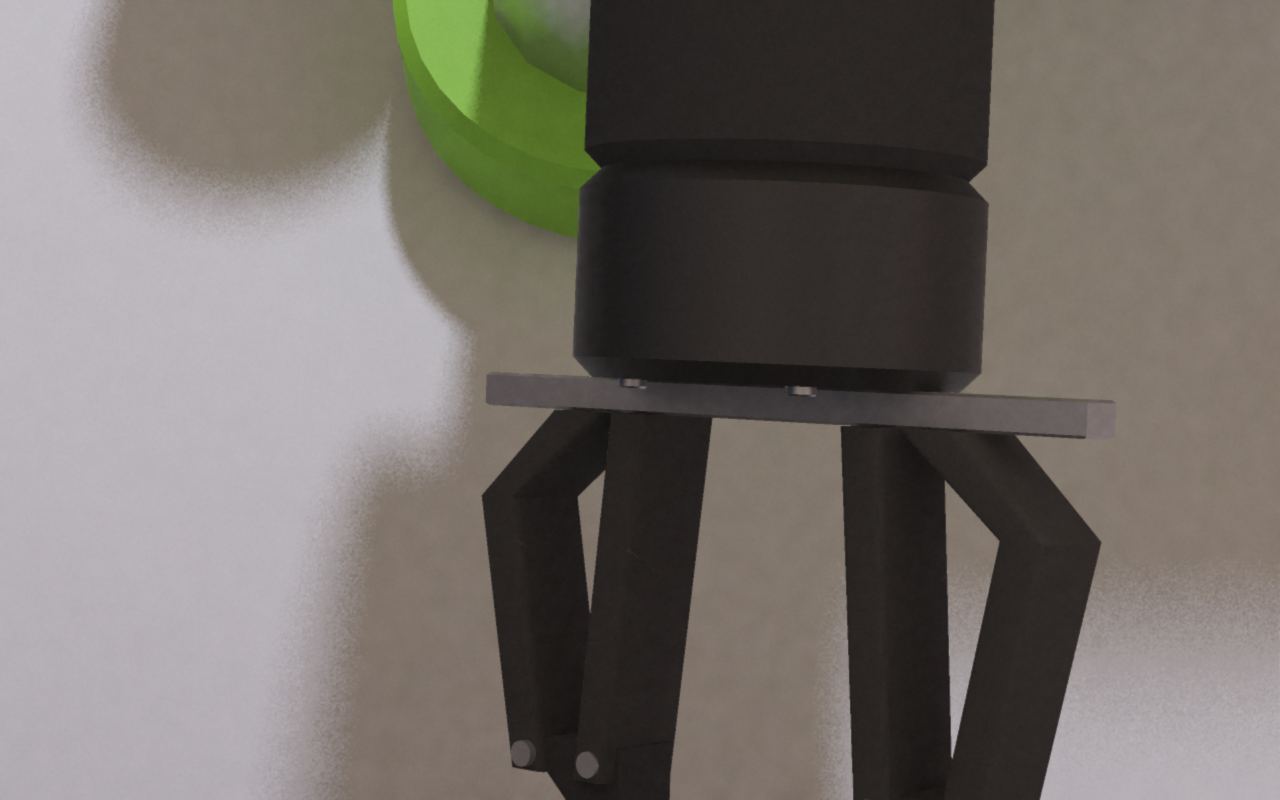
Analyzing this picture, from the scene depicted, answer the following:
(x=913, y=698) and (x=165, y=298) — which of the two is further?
(x=165, y=298)

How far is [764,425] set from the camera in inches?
25.97

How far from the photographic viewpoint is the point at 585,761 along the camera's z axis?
41.8 cm

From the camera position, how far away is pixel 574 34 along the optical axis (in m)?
0.642

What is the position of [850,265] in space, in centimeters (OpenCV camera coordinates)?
(3.2, -2.1, 37.4)

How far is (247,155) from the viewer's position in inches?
27.58

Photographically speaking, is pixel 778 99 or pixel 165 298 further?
pixel 165 298

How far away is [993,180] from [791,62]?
328mm

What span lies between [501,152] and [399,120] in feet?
0.184

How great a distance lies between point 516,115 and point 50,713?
20.1 cm

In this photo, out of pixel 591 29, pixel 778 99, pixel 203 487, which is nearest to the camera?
pixel 778 99

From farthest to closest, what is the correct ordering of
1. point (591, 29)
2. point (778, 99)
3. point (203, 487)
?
point (203, 487) > point (591, 29) > point (778, 99)

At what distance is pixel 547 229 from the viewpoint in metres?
0.683

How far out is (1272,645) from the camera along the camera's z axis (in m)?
0.629

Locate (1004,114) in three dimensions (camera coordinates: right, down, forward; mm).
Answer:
(105, -82, 702)

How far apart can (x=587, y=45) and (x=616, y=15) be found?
259mm

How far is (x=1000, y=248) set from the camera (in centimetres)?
68.2

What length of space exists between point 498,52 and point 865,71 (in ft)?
1.017

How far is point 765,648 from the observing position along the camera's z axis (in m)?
0.632

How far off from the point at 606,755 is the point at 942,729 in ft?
0.196

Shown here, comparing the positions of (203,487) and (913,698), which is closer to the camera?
(913,698)

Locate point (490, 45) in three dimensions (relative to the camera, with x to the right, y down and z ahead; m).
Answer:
(-0.041, -0.098, 0.674)

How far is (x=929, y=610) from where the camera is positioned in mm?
392
